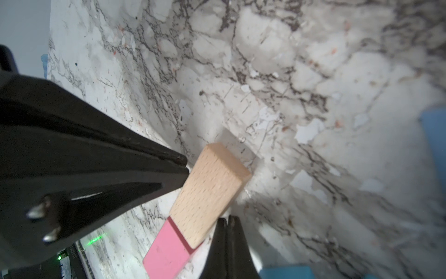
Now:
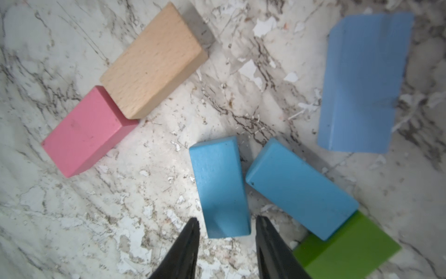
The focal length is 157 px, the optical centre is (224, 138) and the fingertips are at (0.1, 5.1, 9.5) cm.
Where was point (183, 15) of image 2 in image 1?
[221, 140]
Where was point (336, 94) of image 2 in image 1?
out of view
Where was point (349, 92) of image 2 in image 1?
out of view
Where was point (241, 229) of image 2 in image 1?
out of view
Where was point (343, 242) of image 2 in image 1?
out of view
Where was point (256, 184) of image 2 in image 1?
out of view
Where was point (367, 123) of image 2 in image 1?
out of view
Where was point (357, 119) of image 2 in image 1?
out of view
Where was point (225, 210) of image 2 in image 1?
out of view
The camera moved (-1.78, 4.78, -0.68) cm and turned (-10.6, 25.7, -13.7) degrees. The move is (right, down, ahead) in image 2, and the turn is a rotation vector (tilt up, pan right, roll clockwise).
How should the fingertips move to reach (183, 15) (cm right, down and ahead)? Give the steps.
In image 1: (221, 140)
Lens distortion: small, but non-square pixels can throw off triangulation
Depth by eye ≈ 9.5 cm
Right of the camera ≈ -2.5 cm
Down from the camera ≈ -7.0 cm
From the fingertips = (right, down, depth) − fingertips = (-2.5, -7.0, 9.5) − (0.1, 5.1, 9.5) = (-2.6, -12.1, 0.0) cm
If I closed now, would that point be between the fingertips? no
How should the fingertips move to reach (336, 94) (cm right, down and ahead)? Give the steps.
In image 1: out of view, so can't triangulate
Depth by eye ≈ 7.9 cm
Right of the camera = (x − centre x) × depth ÷ focal length = (336 − 224) × 7.9 ÷ 157 = 5.6 cm
Down from the camera = (y − centre y) × depth ÷ focal length = (94 − 138) × 7.9 ÷ 157 = -2.2 cm
From the fingertips = (right, down, depth) − fingertips = (5.6, -2.2, 7.9) − (0.1, 5.1, 9.5) = (5.5, -7.3, -1.6) cm
If I closed now, would that point be between the fingertips? no
